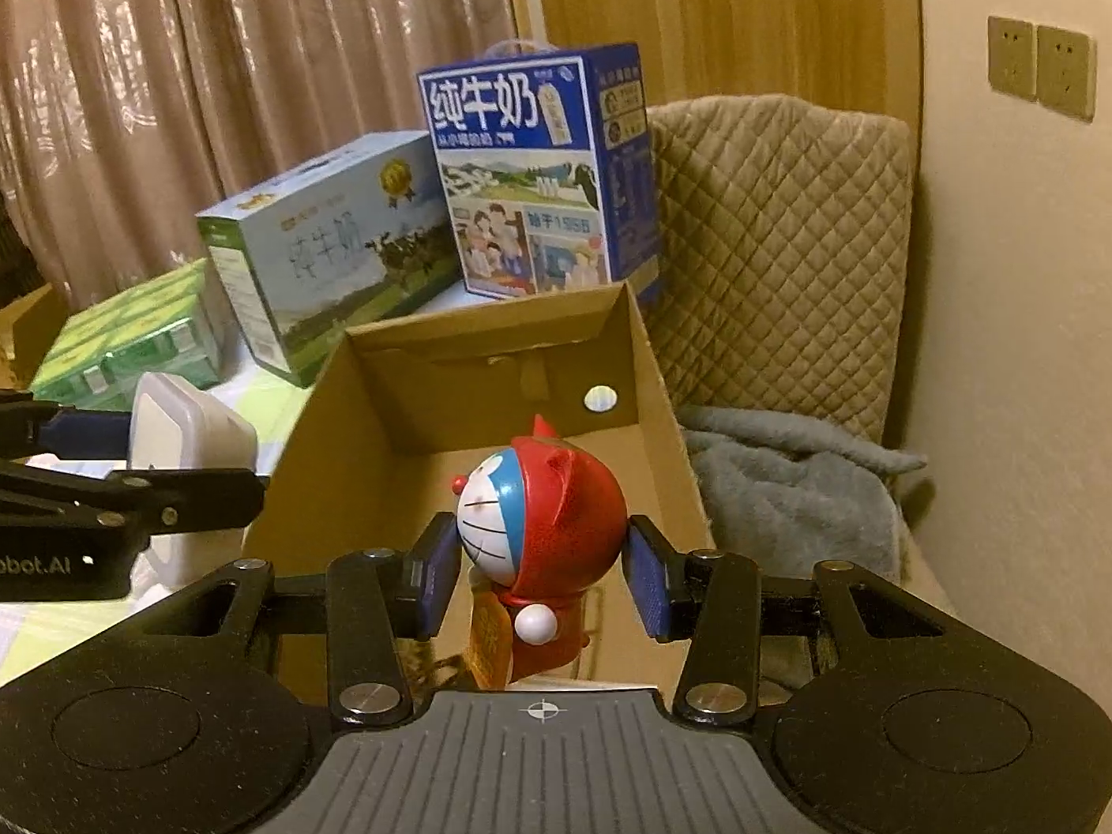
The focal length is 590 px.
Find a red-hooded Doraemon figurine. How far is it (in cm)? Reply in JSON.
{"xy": [541, 515], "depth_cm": 12.3}
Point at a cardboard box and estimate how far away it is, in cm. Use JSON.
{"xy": [541, 140], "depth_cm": 53.1}
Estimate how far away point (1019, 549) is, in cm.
56.0
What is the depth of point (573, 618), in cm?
12.7
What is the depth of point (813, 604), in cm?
8.1
